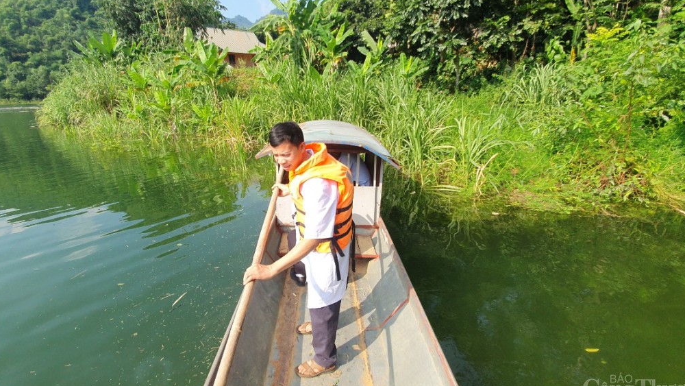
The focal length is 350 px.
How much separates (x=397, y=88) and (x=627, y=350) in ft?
19.4

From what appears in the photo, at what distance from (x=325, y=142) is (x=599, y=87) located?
450cm

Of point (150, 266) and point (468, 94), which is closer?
point (150, 266)

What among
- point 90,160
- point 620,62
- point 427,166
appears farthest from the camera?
point 90,160

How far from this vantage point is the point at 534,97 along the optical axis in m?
7.72

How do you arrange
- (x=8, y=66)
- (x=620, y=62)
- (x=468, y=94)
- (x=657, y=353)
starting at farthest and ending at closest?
(x=8, y=66)
(x=468, y=94)
(x=620, y=62)
(x=657, y=353)

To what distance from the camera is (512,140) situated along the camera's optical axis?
280 inches

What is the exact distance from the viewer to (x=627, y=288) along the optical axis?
12.3ft

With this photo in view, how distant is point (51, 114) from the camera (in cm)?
1547

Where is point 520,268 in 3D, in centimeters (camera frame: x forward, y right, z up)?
(413, 203, -86)

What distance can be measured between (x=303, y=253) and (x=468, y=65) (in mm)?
10495

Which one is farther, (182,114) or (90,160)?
(182,114)

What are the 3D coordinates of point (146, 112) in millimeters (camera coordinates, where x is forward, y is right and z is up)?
(11120, -6512, 2692)

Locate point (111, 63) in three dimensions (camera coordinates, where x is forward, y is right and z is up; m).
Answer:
(13.04, -9.07, 5.09)

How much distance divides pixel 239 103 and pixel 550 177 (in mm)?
7247

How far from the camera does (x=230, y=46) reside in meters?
28.4

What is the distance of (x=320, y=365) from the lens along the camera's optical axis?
2358 mm

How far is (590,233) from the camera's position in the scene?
4.85 metres

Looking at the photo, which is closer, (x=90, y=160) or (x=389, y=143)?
(x=389, y=143)

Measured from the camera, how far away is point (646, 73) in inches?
190

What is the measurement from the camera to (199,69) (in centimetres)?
980

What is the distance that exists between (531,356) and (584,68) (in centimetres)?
520

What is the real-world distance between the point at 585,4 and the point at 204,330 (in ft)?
34.9
